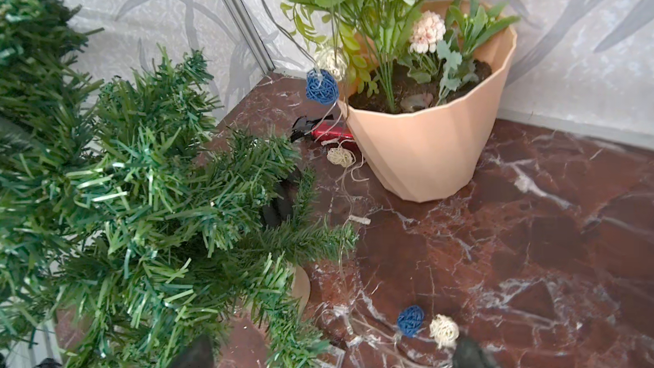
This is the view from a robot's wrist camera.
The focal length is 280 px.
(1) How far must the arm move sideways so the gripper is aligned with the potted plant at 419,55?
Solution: 102 millimeters to the right, approximately.
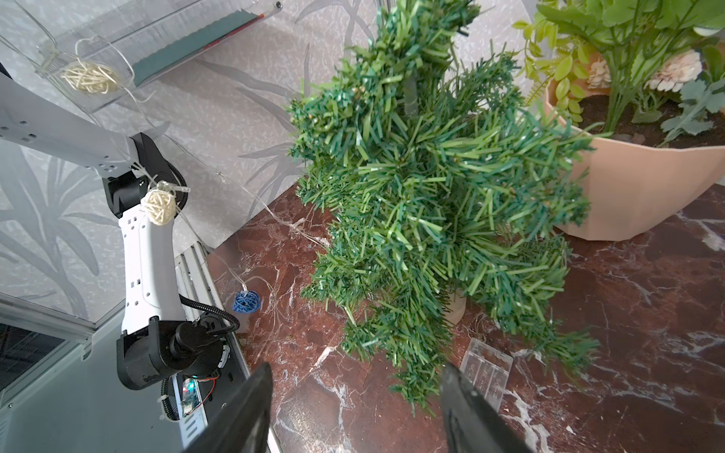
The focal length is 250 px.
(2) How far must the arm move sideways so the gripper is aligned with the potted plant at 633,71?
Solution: 297 millimeters to the right, approximately.
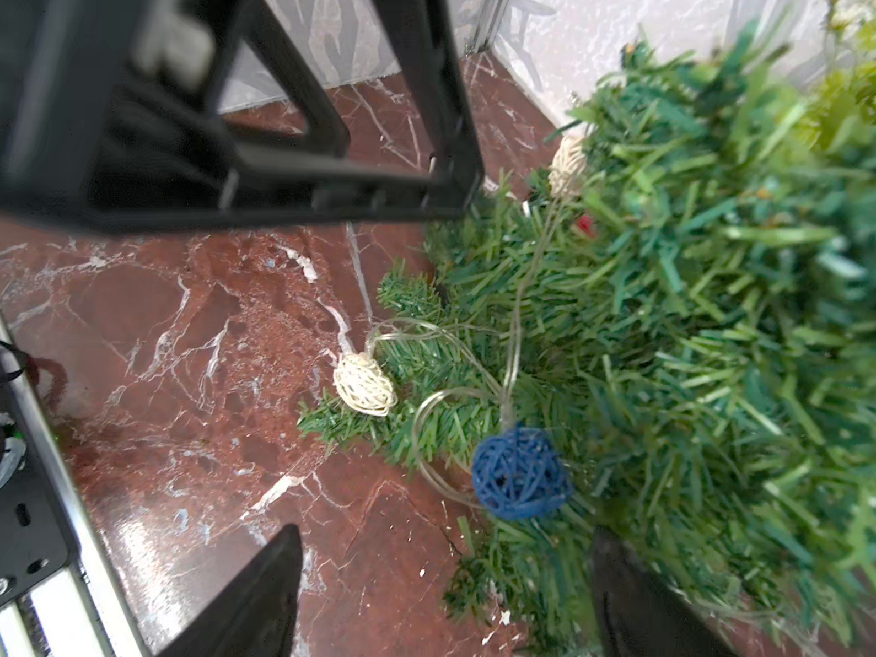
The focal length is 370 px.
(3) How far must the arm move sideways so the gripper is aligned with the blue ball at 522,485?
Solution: 24 millimeters to the right, approximately.
